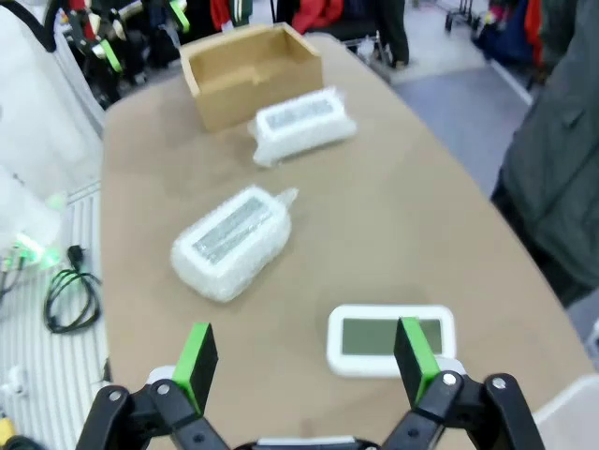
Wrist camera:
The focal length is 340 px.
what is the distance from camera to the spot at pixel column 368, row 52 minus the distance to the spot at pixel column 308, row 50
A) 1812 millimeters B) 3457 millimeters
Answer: A
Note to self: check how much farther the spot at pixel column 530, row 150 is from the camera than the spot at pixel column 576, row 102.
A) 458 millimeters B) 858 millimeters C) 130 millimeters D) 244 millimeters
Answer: C
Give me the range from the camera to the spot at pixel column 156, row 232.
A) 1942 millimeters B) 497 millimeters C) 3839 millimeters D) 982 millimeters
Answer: B
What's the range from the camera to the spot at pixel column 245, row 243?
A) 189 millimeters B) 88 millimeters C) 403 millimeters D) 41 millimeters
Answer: C
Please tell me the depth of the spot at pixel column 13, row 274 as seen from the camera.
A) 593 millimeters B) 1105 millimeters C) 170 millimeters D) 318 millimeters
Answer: A
